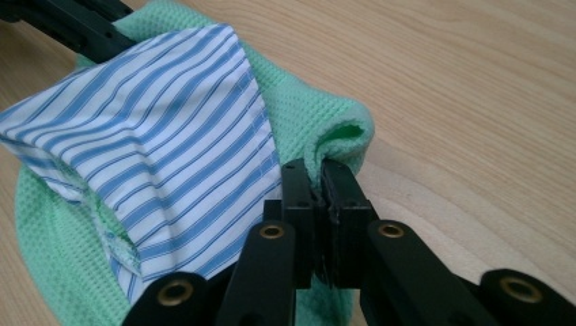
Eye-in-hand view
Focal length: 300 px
**From this vantage point, how far off is the striped fabric at pixel (169,136)? Tell me briefly.**
4.9 in from the camera.

**camera to pixel (116,78) distance pls
Tell me briefly.**
4.4 in.

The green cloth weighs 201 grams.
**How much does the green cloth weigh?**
The green cloth weighs 201 grams.

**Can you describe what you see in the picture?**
A black gripper is pinching a crumpled green cloth, with a blue and white striped cloth lying against it on a pale wood-grain surface, and another black mechanical part is at the top left.

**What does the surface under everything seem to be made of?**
It seems to be made of wood, or something with a wood-grain finish.

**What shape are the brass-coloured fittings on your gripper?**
Round, like rings

**Taking depth into account, what's the distance between pixel (333,136) and the striped fabric at pixel (169,136)? Tell me briefly.**
They're about 2.7 in apart.

